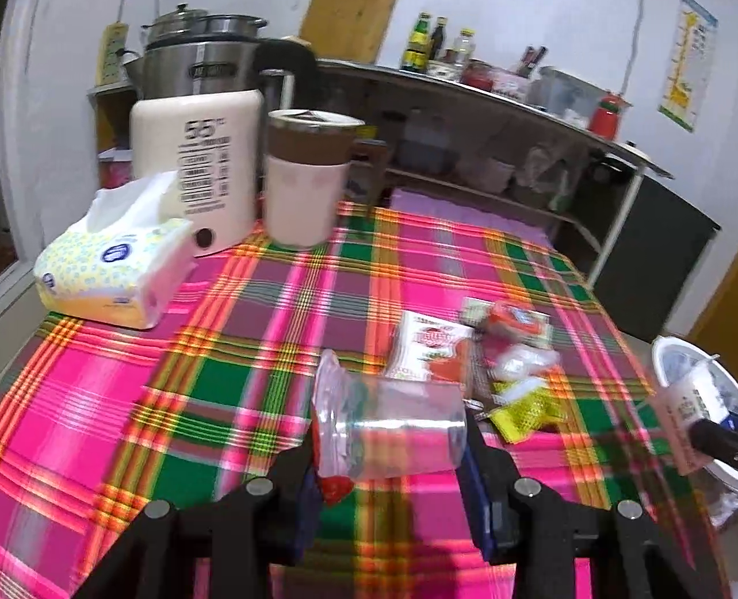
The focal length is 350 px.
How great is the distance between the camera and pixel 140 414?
0.574 ft

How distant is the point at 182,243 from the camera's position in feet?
0.86

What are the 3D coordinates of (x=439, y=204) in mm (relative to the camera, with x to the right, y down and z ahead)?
(223, -308, 1101)

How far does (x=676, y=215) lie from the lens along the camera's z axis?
0.98 metres

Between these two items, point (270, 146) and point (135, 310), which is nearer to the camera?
point (135, 310)

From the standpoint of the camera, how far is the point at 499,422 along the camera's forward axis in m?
0.21

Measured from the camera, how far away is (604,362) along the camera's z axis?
0.29 metres

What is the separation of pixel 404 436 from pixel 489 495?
29 mm

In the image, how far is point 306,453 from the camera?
8.8 centimetres

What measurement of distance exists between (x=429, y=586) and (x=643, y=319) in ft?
5.34

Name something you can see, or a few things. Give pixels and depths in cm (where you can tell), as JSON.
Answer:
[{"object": "cream kettle", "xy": [195, 162], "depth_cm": 27.2}, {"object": "clear plastic cup", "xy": [391, 430]}, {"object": "tissue pack", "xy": [109, 272], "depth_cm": 20.2}, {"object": "brown lid", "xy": [308, 143], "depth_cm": 29.4}, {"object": "plaid tablecloth", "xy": [109, 392], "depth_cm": 18.0}]

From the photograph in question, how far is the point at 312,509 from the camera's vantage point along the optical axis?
0.08m

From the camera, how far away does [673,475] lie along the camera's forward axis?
0.18 meters

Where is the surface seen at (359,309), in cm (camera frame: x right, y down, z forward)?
(-0.8, 0.8, 29.4)

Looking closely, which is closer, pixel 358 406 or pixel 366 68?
pixel 358 406

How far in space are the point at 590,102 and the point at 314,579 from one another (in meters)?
1.28

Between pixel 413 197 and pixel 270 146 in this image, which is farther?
pixel 413 197

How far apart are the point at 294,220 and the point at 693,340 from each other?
182.6cm
